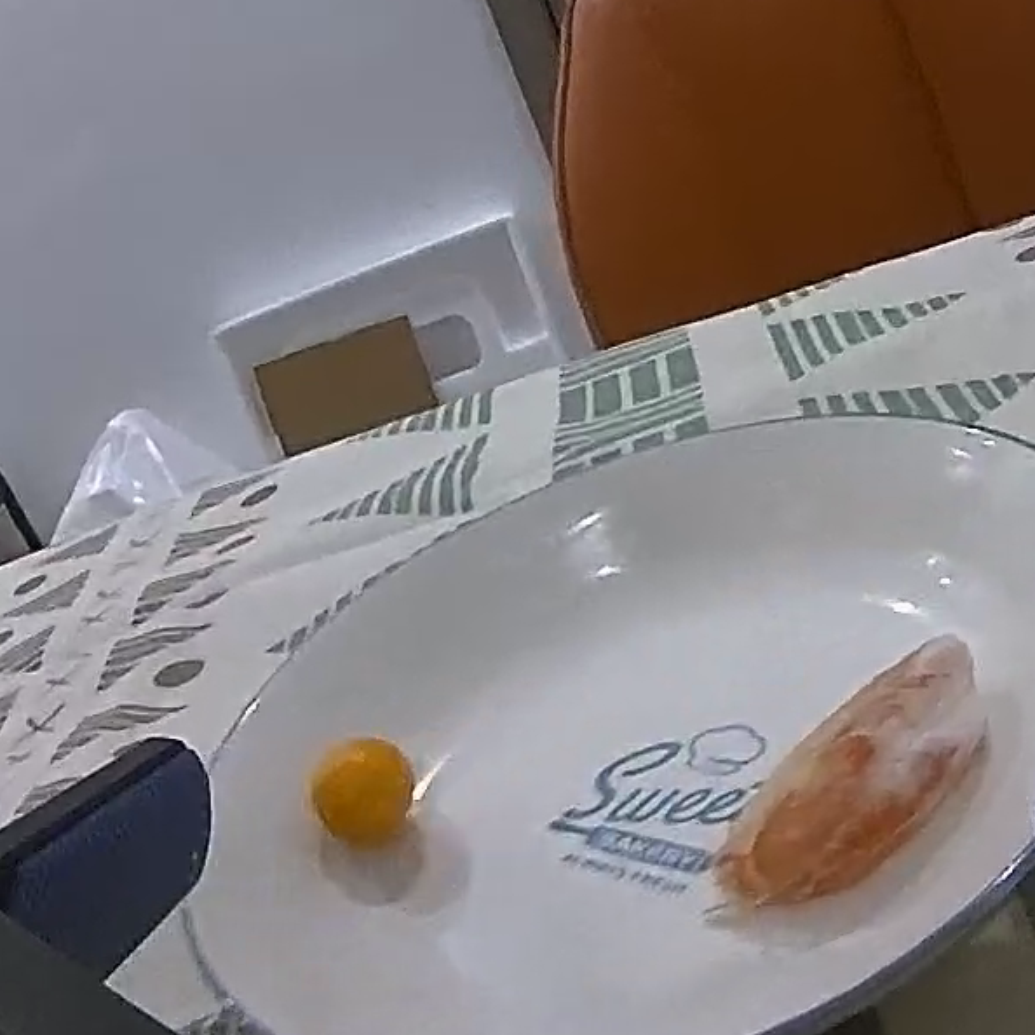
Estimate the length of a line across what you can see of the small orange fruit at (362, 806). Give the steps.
True size ≈ 2.5 cm
Edges: (362, 737), (362, 845)
Apparent size = 845 - 737 = 108 px
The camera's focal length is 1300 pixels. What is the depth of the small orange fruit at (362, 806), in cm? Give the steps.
Depth = focal length × true size / apparent size = 1300 × 2.5 / 108 = 30.1 cm
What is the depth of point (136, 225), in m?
1.759
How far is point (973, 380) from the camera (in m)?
0.399
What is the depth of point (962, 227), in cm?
76.6
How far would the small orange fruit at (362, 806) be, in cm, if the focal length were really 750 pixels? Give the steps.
Depth = focal length × true size / apparent size = 750 × 2.5 / 108 = 17.4 cm
